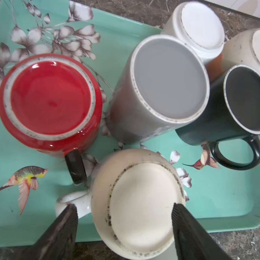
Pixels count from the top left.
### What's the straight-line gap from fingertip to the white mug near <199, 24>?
227 millimeters.

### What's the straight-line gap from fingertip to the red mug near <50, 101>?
99 millimeters.

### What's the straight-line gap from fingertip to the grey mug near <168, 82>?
98 millimeters.

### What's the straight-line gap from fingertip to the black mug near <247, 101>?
180 millimeters.

